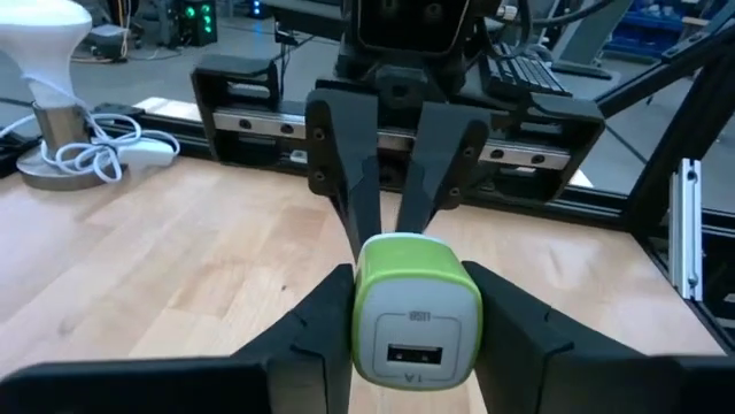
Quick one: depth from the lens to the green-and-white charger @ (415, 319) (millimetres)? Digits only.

80

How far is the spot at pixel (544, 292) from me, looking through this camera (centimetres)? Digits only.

35.1

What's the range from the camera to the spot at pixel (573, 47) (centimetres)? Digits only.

124.0

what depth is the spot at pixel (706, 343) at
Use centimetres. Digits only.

32.3

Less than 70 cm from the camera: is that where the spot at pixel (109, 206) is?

yes

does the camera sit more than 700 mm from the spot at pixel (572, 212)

no

